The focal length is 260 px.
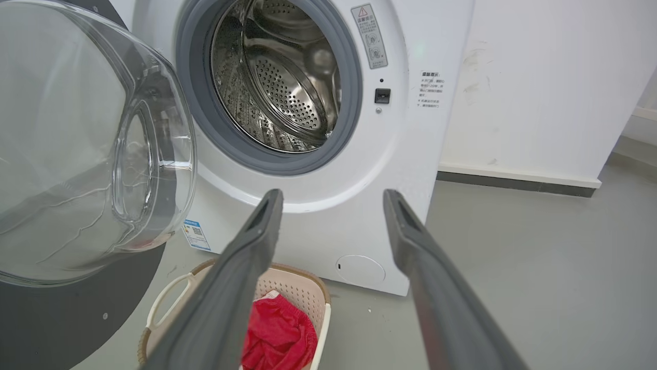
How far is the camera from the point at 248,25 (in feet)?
2.441

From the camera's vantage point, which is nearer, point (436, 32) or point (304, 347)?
point (436, 32)

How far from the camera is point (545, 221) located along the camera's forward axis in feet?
2.757

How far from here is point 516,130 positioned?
0.877 metres

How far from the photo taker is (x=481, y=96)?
85.1 cm

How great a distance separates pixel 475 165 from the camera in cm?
98.2

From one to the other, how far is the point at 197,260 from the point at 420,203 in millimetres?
637

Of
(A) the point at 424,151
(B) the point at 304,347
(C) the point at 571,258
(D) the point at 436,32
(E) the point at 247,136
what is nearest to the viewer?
(D) the point at 436,32

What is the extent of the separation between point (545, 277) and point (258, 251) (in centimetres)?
86.6

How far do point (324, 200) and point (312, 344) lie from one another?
284 mm

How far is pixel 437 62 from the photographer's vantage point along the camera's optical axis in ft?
1.067

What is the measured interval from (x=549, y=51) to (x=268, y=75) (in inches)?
33.39

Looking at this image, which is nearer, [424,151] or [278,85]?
[424,151]

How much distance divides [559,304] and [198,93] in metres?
0.940

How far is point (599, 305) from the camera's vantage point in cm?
59.4

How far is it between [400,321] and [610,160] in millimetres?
1295

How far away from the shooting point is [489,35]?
2.476ft

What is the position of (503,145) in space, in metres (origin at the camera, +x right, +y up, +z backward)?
(0.625, 0.143, -0.915)

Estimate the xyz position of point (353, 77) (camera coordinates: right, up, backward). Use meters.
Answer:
(0.037, 0.159, -0.381)

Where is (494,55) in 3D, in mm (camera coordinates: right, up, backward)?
(511, 400, -779)

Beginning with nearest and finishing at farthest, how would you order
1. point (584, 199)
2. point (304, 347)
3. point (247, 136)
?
point (304, 347) → point (247, 136) → point (584, 199)

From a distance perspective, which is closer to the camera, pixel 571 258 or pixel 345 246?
pixel 345 246

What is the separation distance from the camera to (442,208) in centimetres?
92.2
